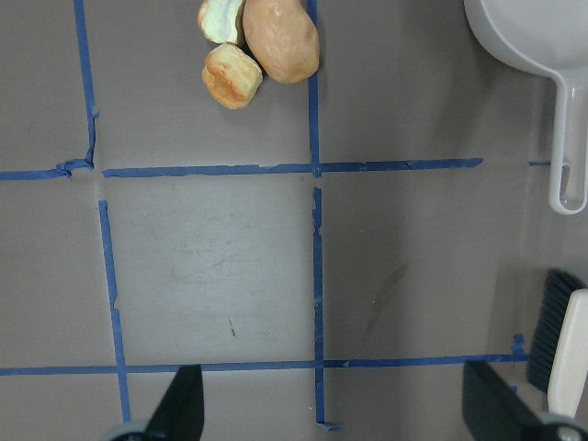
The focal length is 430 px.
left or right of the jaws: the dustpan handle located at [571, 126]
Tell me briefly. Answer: The answer is right.
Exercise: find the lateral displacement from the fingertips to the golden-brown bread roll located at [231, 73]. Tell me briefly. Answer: About 8 centimeters left, I think.
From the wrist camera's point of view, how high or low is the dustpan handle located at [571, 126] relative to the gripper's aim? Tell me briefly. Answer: It's 12 centimeters up.
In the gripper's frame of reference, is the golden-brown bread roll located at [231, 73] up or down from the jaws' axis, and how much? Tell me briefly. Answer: Move the gripper 17 centimeters up.
